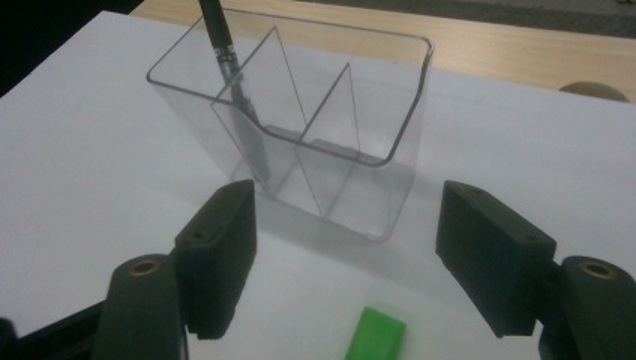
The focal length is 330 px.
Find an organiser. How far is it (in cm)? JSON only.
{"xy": [336, 135], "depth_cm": 17.7}
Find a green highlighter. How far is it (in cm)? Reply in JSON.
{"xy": [380, 330], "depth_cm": 16.5}
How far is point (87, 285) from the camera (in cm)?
22.2
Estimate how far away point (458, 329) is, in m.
0.171
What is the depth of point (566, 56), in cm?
28.2
